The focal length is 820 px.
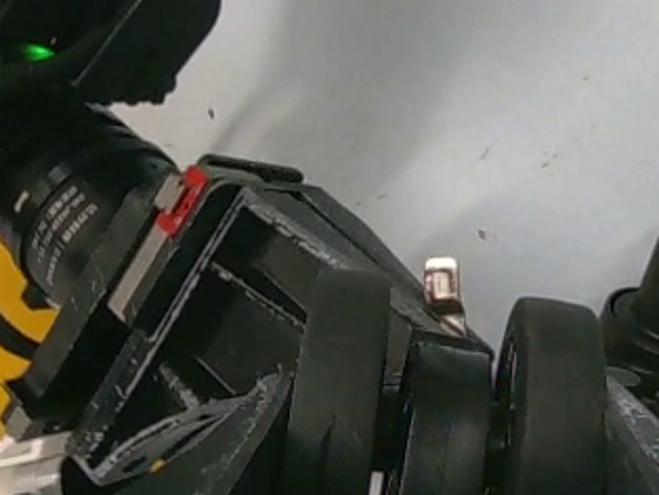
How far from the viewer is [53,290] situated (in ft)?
0.880

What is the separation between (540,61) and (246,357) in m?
0.177

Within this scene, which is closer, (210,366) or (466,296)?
(210,366)

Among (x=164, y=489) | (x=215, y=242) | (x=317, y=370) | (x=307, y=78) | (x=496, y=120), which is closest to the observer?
(x=164, y=489)

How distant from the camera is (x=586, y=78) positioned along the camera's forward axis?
0.313m

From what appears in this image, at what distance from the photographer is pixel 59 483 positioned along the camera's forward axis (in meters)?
0.273

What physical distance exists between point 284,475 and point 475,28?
26.4 cm

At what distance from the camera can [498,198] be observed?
0.364 m

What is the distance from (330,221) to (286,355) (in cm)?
4.2

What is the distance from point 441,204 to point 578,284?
77mm

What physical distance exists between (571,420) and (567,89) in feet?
0.755

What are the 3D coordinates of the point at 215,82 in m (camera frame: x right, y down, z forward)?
(-0.064, -0.094, 0.476)

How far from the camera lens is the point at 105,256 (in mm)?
239

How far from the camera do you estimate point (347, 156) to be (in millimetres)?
422

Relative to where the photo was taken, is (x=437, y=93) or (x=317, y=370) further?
(x=437, y=93)

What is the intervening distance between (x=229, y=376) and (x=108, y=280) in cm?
4.2

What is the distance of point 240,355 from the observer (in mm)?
236

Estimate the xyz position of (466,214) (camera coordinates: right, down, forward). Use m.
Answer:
(0.065, -0.015, 0.380)

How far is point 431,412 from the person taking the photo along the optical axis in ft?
0.338

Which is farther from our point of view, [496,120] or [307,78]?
[307,78]

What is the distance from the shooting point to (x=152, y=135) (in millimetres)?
537

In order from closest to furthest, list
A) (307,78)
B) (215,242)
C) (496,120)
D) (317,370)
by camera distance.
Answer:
(317,370) < (215,242) < (496,120) < (307,78)

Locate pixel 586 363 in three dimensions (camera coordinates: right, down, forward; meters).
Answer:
(0.040, 0.018, 0.124)
